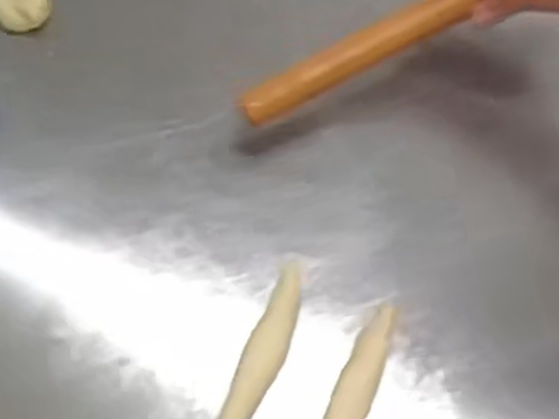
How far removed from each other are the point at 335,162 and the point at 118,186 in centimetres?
15.5

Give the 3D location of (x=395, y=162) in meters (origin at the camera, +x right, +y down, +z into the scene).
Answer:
(0.078, -0.033, 0.664)

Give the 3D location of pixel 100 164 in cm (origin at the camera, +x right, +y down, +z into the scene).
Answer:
(-12.8, -3.2, 65.1)

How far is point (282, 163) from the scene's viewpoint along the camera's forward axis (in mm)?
669

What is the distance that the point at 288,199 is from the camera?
0.65 m

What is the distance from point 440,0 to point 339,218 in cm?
16.6

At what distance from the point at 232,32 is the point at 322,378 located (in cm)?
28.0

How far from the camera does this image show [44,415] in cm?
58.4

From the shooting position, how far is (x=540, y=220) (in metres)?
0.66

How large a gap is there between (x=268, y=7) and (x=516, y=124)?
0.20 m

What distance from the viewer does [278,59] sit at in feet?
2.38

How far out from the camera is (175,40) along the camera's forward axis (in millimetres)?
711

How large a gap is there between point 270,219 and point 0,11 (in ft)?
0.85

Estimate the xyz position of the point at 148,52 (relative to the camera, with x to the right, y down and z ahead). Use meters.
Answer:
(-0.101, -0.122, 0.707)

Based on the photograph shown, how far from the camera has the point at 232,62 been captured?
28.33 inches

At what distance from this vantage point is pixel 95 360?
602 millimetres

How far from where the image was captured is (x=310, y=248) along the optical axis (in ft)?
2.09
